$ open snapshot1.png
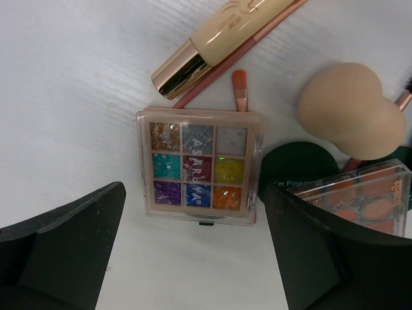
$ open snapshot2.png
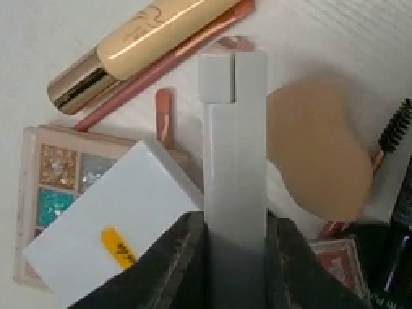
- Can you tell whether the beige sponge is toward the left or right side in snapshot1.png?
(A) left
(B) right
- B
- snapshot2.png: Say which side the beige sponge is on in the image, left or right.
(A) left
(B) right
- B
